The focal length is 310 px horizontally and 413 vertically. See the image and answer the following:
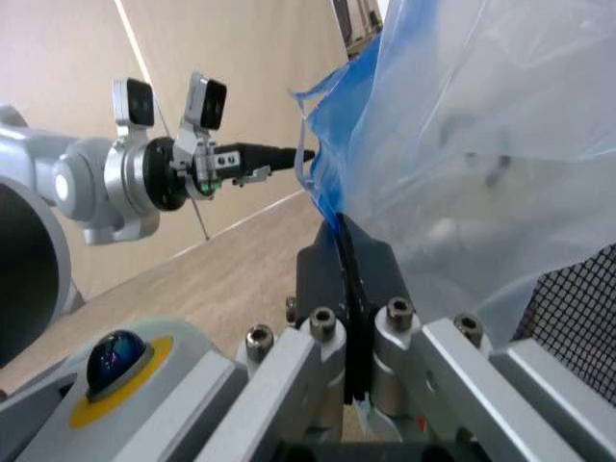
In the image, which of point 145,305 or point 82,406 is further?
point 145,305

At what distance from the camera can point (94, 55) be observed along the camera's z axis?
2122mm

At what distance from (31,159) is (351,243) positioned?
47.2 centimetres

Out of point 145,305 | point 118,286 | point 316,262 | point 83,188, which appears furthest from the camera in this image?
point 118,286

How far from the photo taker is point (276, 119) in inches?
87.31

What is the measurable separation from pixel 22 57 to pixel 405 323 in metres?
2.938

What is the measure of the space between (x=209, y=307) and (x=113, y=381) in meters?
0.982

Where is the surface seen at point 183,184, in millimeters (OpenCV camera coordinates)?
(-142, -42, 364)

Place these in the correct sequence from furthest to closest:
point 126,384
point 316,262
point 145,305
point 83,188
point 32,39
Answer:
point 32,39 > point 145,305 > point 83,188 > point 126,384 > point 316,262

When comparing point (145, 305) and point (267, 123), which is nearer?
point (145, 305)

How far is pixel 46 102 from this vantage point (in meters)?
2.172

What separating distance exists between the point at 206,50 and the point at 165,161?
2.033 m

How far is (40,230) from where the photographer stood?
0.290 metres

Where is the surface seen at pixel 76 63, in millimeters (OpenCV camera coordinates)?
(-1571, -872, 2124)

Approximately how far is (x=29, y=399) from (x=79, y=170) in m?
0.198

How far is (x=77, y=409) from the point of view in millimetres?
238

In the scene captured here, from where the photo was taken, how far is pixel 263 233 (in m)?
1.759

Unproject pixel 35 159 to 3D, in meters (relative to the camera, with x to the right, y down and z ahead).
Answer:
(-0.353, -0.071, 0.403)

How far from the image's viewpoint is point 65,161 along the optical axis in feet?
1.252

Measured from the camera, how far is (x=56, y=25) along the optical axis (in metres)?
2.065

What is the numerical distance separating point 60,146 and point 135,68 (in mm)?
2085

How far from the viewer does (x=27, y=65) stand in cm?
211.1
